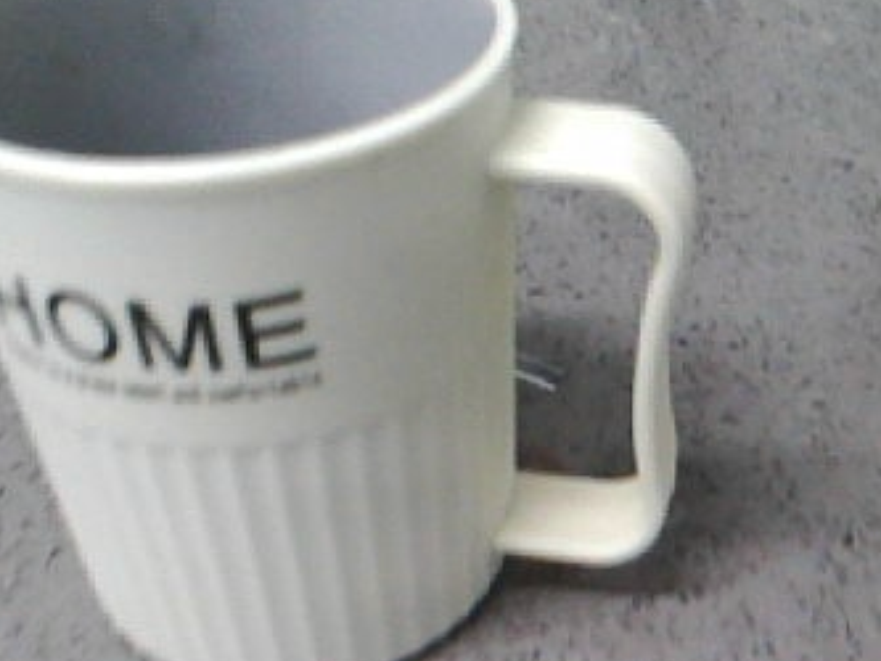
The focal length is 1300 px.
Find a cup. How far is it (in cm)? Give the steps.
Pixel: (302, 427)
Opposite edges: (15, 389), (654, 121)
Span in pixels = sqrt((654 - 15)**2 + (389 - 121)**2) = 693 px
Real span ~ 9.5 cm
Depth = focal length * real span / span in pixels = 1300 * 9.5 / 693 = 17.8 cm
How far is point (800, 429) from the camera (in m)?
0.262
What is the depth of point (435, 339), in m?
0.177
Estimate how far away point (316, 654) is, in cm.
20.8
